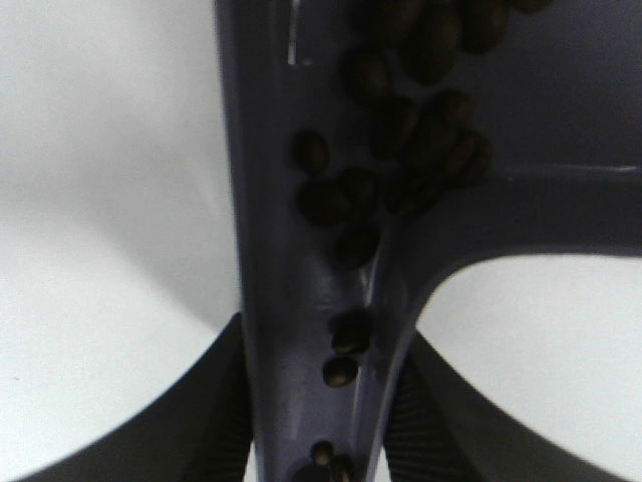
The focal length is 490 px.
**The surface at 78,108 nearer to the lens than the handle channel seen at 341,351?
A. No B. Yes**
B. Yes

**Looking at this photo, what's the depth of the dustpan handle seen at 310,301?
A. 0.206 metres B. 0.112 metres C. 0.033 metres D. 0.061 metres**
B. 0.112 metres

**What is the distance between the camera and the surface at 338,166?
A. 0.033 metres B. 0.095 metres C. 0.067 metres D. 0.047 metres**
B. 0.095 metres

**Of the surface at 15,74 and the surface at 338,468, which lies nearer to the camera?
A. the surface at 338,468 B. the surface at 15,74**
B. the surface at 15,74

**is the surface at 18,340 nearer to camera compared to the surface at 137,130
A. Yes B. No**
B. No

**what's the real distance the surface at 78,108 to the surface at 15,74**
0.011 metres.

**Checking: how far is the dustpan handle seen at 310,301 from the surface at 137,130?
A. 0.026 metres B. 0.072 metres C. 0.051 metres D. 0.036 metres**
C. 0.051 metres

